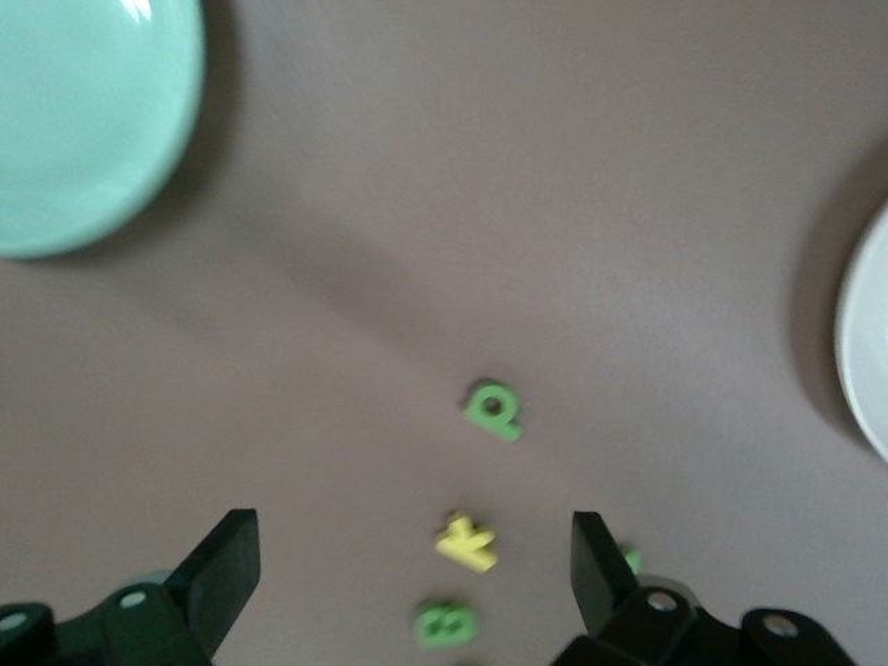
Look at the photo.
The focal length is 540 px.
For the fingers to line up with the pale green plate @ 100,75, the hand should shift 15 centimetres to the left.
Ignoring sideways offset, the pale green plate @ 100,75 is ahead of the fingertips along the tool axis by 10 centimetres.
